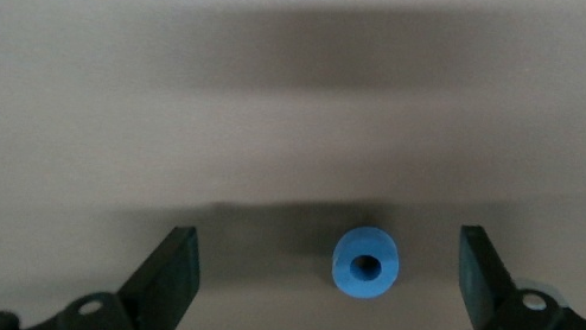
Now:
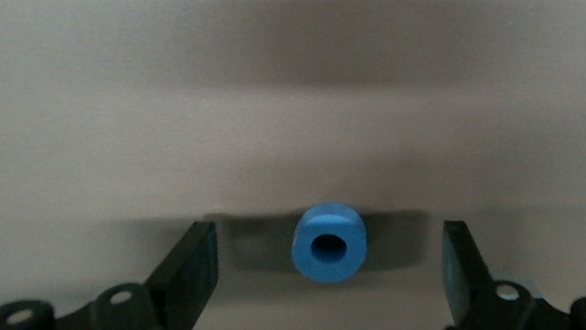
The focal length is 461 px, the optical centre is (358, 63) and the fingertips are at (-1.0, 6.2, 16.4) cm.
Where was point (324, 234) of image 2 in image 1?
[361, 255]
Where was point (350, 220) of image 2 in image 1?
[384, 242]
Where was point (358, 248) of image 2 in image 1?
[391, 267]
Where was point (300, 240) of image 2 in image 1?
[341, 260]
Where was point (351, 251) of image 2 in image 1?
[385, 269]
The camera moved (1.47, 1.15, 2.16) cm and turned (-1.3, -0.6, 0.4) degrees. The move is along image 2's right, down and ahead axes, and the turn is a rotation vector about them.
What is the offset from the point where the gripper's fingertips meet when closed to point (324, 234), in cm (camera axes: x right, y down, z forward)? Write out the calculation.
Match in image 1: (361, 255)
Lens distortion: small
Corrected for the turn = (361, 255) rotated by (1.3, 0.6, -0.4) degrees = (367, 243)
Shift in x = 367 - 324 = 43 px
Pixels from centre = 367 - 358 = 9 px
Depth = (focal length * move right - pixels from centre * move ahead) / shift = (461 * 1.47 - 9 * 2.16) / 43 = (677.67 - 19.44) / 43 = 658.23 / 43 = 15.3 cm
Right of the camera = (x - centre x) * depth / focal length = (324 - 358) * 15.3 / 461 = -1.1 cm
Down from the camera = (y - centre y) * depth / focal length = (234 - 63) * 15.3 / 461 = 5.7 cm
Offset = (right, down, depth) - fingertips = (-1.1, 5.7, 15.3) - (-1.0, 6.2, 16.4) = (-0.1, -0.5, -1.1) cm
Between the fingers? yes
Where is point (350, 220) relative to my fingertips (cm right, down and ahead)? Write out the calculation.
Match in image 1: (384, 242)
Lens distortion: small
Corrected for the turn = (384, 242) rotated by (1.3, 0.6, -0.4) degrees = (390, 230)
Shift in x = 390 - 350 = 40 px
Pixels from centre = 390 - 358 = 32 px
Depth = (focal length * move right - pixels from centre * move ahead) / shift = (461 * 1.47 - 32 * 2.16) / 40 = (677.67 - 69.12) / 40 = 608.55 / 40 = 15.2 cm
Right of the camera = (x - centre x) * depth / focal length = (350 - 358) * 15.2 / 461 = -0.3 cm
Down from the camera = (y - centre y) * depth / focal length = (220 - 63) * 15.2 / 461 = 5.2 cm
Offset = (right, down, depth) - fingertips = (-0.3, 5.2, 15.2) - (-1.0, 6.2, 16.4) = (0.7, -1.0, -1.2) cm
Between the fingers? maybe
